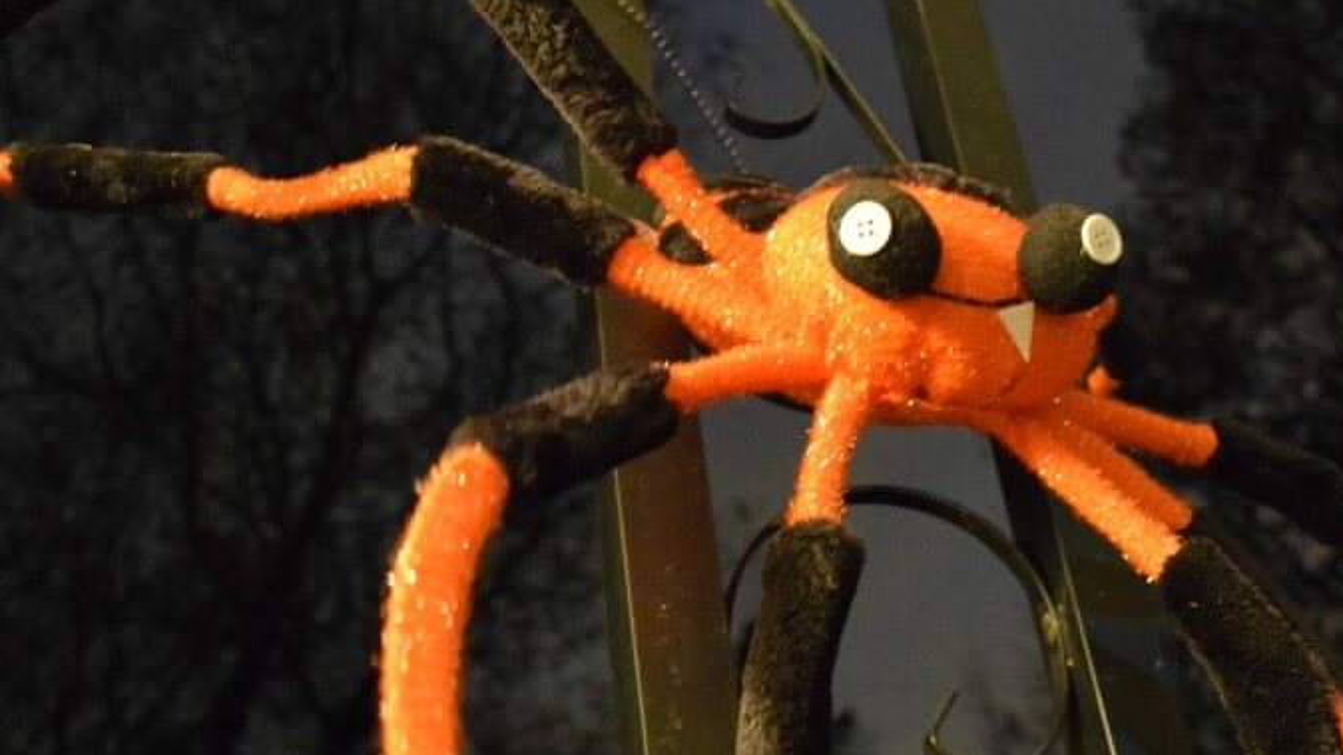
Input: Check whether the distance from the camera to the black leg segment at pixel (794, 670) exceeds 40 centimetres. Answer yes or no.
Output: yes
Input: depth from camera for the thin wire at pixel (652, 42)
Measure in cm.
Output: 89.5
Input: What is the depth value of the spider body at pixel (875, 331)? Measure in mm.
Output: 746
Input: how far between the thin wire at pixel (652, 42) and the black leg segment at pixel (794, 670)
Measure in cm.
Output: 34.4
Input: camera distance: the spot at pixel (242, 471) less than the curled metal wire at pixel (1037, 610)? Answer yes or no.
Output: no
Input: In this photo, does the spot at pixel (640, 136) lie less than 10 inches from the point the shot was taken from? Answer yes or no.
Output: no
